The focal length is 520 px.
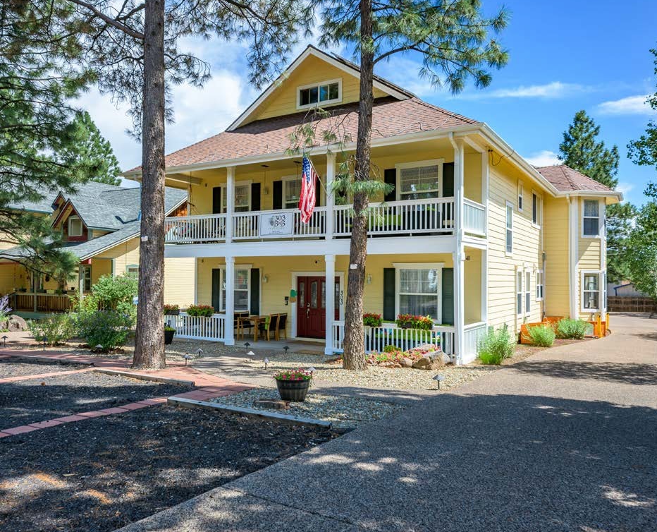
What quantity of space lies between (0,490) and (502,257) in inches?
551

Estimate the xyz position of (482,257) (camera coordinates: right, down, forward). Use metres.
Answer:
(4.28, -0.23, 14.27)

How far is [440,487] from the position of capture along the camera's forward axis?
4880 millimetres

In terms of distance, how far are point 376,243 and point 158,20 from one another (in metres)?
7.27

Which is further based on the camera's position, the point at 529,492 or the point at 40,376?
the point at 40,376

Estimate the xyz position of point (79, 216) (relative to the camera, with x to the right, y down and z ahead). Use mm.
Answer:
(-12158, -2433, 25743)

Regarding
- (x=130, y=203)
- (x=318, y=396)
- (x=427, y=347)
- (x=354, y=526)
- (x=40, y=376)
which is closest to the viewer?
(x=354, y=526)

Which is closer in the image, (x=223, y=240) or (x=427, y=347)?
(x=427, y=347)

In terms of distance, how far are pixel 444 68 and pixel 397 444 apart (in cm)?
859

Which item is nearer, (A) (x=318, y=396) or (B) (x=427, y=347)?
(A) (x=318, y=396)

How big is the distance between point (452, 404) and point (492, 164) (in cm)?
867

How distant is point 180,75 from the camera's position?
14.9 meters

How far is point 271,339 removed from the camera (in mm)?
17200

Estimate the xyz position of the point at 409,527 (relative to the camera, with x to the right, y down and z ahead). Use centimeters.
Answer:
(64, 205, 408)

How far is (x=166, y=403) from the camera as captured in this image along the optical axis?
27.5 ft

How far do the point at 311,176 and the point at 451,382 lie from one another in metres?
6.02

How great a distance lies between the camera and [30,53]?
15303 millimetres

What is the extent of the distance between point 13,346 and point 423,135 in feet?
43.7

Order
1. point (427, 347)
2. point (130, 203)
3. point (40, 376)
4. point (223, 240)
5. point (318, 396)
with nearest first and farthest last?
1. point (318, 396)
2. point (40, 376)
3. point (427, 347)
4. point (223, 240)
5. point (130, 203)

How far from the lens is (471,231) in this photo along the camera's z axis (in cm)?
1306

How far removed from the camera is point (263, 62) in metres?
14.8

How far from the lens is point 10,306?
27.2 meters

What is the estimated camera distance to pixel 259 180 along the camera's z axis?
58.4ft
